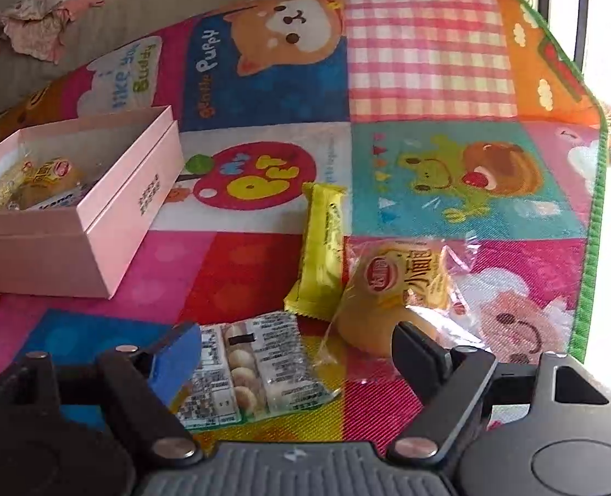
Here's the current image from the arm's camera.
Which is at less depth: the spot at (107, 296) or the spot at (384, 88)? -> the spot at (107, 296)
How far off is the spot at (237, 36) from whoever took this picture? -> ~45.0 cm
Estimate how far the spot at (538, 324) lies from the spot at (184, 454) in the physical scene. -> ~22.3 cm
How far away from the viewer does the spot at (538, 324) sit? -> ~21.3 cm
Hey, which is nearer the camera, the spot at (184, 454) or the spot at (394, 137)? -> the spot at (184, 454)
What is the depth value of the spot at (491, 47)? -> ~41.3 cm
